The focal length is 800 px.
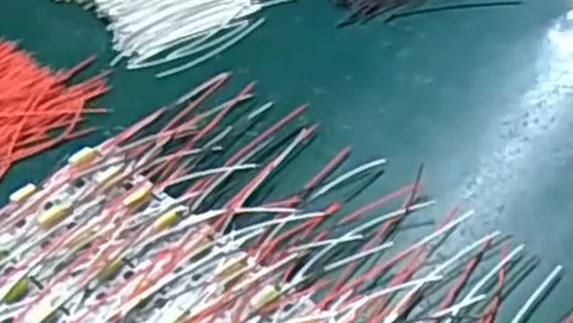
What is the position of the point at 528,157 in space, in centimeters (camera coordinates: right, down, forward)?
(12.0, -0.2, 39.7)

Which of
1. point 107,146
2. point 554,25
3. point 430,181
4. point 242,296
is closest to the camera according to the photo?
point 242,296

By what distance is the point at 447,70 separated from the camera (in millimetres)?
452

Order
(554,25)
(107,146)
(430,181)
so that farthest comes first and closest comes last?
1. (554,25)
2. (107,146)
3. (430,181)

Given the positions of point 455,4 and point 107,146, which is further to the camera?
point 455,4

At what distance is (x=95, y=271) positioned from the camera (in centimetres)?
36.5

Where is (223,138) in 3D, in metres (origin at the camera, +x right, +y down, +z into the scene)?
(-0.034, -0.012, 0.425)

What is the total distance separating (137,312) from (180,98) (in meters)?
0.139

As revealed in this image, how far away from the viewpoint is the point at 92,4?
52.1cm

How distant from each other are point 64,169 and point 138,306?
9.7cm

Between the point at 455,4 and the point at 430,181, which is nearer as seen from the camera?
the point at 430,181

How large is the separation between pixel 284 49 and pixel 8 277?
206mm

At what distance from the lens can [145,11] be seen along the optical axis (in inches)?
20.03

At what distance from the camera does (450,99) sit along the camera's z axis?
434mm

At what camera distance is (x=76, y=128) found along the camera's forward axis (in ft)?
1.450

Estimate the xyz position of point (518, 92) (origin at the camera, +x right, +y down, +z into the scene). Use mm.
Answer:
(125, -37, 429)

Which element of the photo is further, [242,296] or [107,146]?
[107,146]

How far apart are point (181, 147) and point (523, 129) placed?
7.01 inches

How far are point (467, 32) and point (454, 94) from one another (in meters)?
0.059

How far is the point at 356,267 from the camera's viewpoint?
1.163ft

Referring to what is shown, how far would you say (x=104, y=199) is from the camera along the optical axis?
39.7cm

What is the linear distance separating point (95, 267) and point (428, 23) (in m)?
0.249

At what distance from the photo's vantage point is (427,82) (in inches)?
17.61
